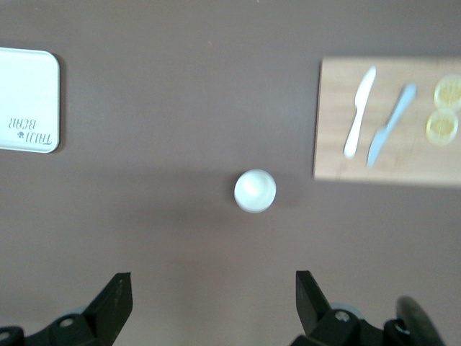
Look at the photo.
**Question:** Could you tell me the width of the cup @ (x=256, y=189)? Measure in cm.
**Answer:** Approximately 8.1 cm.

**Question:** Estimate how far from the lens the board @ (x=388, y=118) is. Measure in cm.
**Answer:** Around 55.5 cm.

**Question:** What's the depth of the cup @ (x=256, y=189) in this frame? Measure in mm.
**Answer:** Maybe 560 mm.

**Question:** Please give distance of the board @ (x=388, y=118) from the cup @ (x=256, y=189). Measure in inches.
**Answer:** Somewhere around 11.9 in.

